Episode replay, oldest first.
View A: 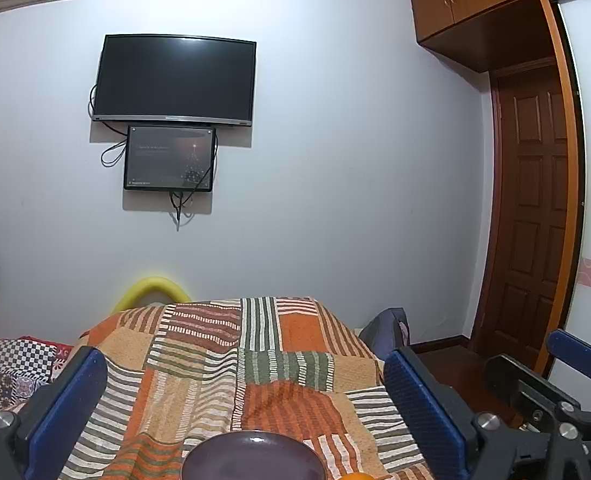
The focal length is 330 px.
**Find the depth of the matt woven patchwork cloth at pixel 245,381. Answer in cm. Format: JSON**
{"answer_cm": 60.5}

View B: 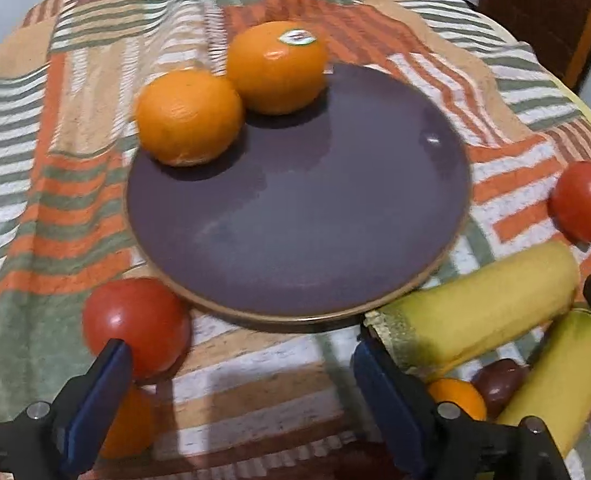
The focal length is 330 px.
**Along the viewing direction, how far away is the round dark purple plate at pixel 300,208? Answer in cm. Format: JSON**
{"answer_cm": 16.9}

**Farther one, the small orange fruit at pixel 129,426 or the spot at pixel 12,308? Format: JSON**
{"answer": "spot at pixel 12,308"}

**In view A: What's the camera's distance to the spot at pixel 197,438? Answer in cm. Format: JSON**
{"answer_cm": 41.6}

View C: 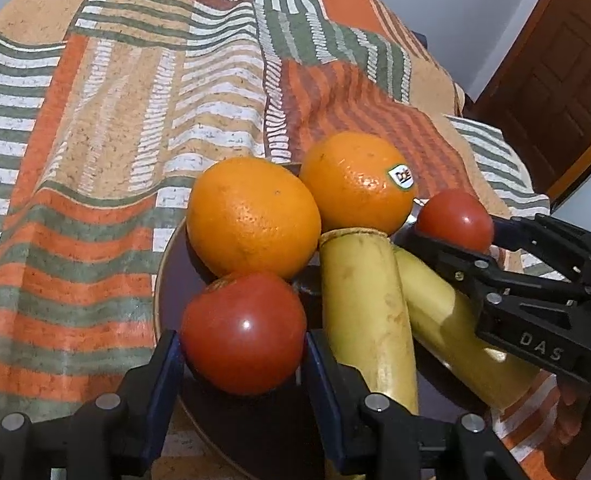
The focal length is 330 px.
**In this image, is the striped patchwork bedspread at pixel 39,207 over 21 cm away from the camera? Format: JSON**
{"answer": false}

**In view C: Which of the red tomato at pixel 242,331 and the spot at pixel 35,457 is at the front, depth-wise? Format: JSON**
{"answer": "spot at pixel 35,457"}

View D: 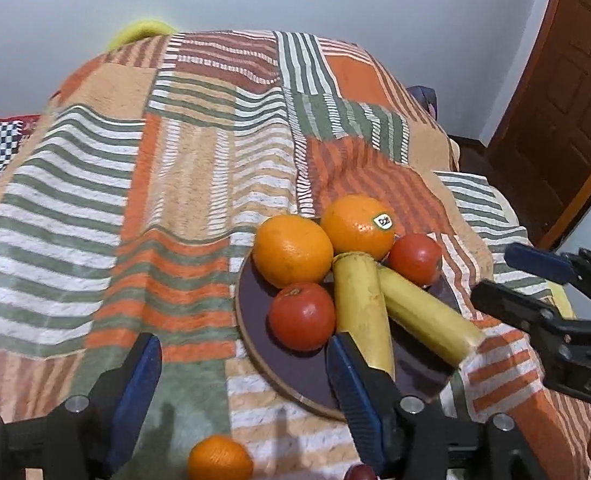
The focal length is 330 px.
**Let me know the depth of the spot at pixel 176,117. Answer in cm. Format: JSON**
{"answer_cm": 38.4}

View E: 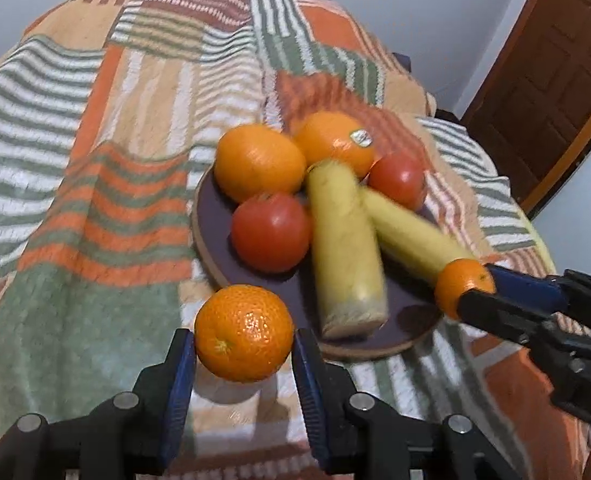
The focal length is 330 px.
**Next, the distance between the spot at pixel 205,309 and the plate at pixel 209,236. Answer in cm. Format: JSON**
{"answer_cm": 8.3}

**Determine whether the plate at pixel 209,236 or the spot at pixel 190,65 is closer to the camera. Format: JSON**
{"answer": "plate at pixel 209,236"}

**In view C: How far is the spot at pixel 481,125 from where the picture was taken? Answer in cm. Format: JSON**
{"answer_cm": 36.3}

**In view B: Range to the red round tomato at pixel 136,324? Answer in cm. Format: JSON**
{"answer_cm": 11.3}

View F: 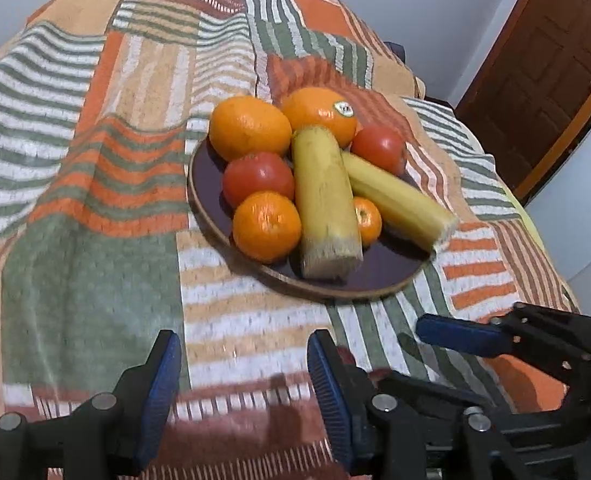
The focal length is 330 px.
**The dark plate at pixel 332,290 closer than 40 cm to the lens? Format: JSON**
{"answer": true}

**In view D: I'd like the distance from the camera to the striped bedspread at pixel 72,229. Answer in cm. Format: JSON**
{"answer_cm": 24.4}

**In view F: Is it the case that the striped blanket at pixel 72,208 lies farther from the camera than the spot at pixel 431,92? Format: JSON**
{"answer": false}

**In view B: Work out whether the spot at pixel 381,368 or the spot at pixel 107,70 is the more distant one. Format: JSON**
{"answer": "spot at pixel 107,70"}

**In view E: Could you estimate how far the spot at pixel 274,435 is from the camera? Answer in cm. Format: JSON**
{"answer_cm": 14.1}

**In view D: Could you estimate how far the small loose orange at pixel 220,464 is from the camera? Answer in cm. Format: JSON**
{"answer_cm": 14.3}

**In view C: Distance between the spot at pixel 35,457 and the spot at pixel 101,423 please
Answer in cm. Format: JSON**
{"answer_cm": 2.0}

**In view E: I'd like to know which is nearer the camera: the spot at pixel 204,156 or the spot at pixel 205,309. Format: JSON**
{"answer": "spot at pixel 205,309"}

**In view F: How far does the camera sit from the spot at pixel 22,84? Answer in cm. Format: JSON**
{"answer_cm": 20.6}

